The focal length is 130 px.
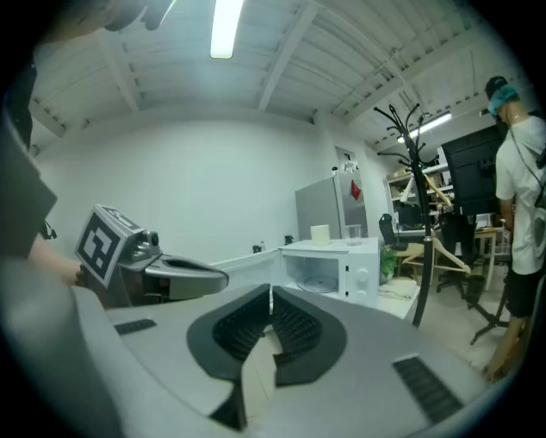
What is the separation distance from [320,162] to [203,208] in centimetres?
163.8

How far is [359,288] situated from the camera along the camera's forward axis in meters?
0.36

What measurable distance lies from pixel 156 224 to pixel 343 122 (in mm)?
3066

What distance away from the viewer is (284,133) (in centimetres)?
157.7

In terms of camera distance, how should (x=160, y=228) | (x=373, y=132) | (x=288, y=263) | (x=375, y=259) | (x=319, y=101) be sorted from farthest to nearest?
(x=373, y=132)
(x=319, y=101)
(x=160, y=228)
(x=288, y=263)
(x=375, y=259)

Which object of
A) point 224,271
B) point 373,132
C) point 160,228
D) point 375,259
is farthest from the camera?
point 373,132

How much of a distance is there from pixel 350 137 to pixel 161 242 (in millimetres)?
2991

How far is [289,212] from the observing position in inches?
57.66

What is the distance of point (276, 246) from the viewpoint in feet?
4.49

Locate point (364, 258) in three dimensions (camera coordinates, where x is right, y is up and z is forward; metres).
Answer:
(0.288, -0.124, 0.352)

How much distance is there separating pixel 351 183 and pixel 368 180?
1203mm

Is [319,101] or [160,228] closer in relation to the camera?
[160,228]

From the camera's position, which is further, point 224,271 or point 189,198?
point 189,198

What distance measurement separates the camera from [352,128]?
1941mm

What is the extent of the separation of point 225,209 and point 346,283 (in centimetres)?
113.9

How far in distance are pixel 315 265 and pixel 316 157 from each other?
5.107 ft

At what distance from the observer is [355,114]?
5.305 ft

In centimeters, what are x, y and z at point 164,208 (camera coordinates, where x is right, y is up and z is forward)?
(-102.0, 9.9, 100.5)

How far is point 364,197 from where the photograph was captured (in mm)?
1744

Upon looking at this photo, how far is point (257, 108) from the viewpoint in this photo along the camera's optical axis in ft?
4.84

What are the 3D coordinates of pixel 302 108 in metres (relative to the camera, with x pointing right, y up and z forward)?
(0.480, 1.776, 1.682)

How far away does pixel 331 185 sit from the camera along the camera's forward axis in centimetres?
101.5

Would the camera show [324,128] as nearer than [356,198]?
No
